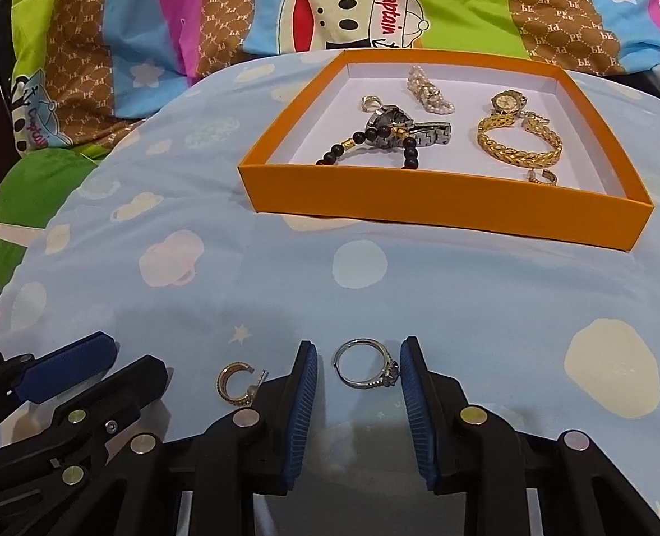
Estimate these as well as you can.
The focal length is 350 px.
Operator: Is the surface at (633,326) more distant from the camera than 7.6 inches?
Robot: No.
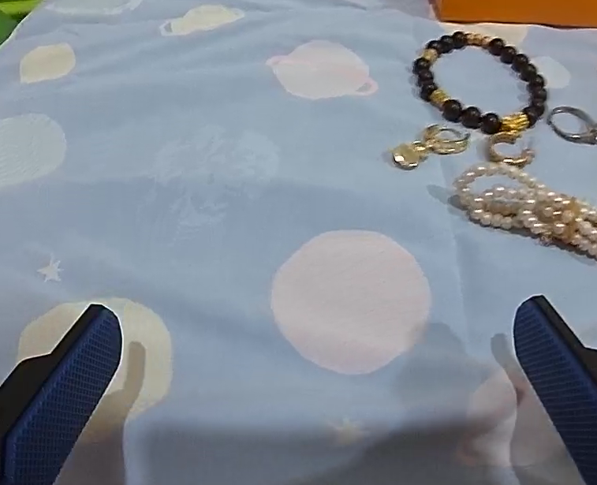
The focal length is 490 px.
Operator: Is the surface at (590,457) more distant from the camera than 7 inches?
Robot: No.
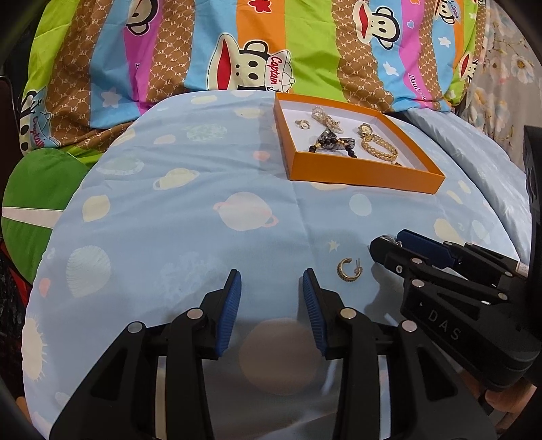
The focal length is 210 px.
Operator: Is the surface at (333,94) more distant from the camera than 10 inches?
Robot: Yes.
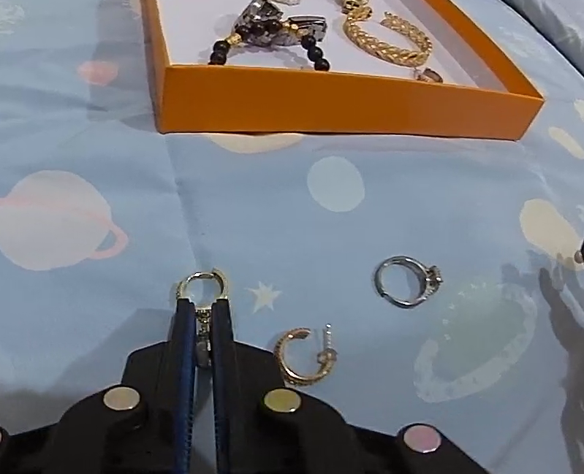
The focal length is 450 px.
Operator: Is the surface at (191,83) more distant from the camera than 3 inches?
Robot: Yes.
